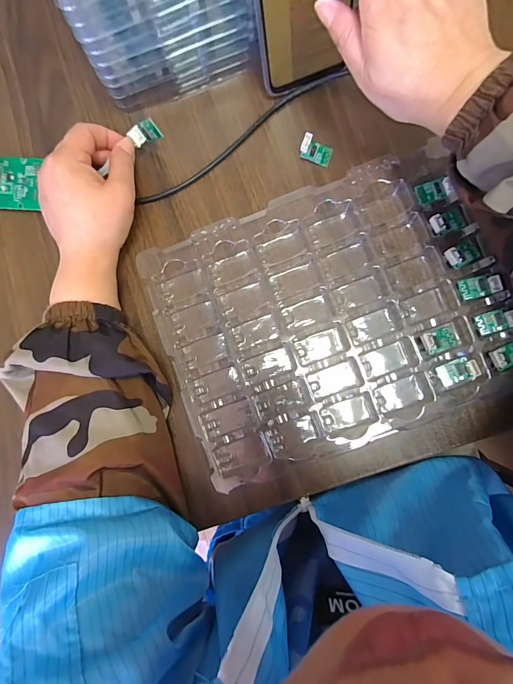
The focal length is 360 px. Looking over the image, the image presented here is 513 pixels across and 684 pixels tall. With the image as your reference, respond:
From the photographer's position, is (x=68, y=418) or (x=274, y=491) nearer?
(x=68, y=418)

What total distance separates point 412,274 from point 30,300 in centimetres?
33.5

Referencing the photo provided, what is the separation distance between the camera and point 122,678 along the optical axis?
6.54 inches

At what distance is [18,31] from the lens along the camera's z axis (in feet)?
1.155

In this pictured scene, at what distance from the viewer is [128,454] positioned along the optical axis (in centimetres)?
24.9

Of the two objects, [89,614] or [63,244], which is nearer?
[89,614]

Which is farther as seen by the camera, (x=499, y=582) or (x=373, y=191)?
(x=373, y=191)

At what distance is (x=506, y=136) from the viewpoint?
0.682ft

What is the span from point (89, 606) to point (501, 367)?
12.95 inches

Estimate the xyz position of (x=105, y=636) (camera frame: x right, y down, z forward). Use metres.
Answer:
(-0.082, 0.161, 0.190)

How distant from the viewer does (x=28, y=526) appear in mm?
224

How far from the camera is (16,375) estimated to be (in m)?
0.278

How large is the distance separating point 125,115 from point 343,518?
0.386 m

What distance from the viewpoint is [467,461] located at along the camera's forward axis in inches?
11.15

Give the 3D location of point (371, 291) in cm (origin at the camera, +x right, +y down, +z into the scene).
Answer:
(9.6, -4.2, 30.5)

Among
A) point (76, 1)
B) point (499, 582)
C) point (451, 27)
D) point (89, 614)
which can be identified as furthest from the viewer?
point (76, 1)

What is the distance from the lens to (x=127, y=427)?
0.832 ft

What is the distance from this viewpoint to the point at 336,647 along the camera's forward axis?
0.088 metres

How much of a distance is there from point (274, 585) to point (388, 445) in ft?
0.466

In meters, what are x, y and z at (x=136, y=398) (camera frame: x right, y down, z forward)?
(-0.092, 0.044, 0.275)

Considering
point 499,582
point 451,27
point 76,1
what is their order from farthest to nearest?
point 76,1 > point 451,27 > point 499,582

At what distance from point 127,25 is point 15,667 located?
41.6 cm

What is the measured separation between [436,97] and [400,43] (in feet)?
0.124
